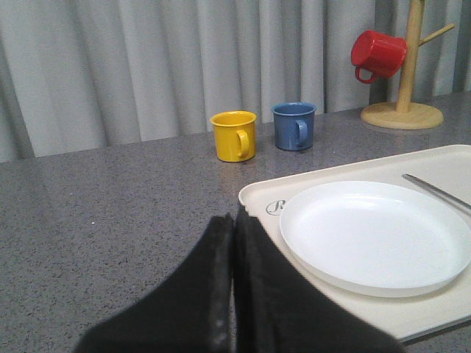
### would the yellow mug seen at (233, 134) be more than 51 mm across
yes

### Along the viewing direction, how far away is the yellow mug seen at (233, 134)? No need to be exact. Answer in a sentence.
The range from the camera to the yellow mug seen at (233, 134) is 59 cm.

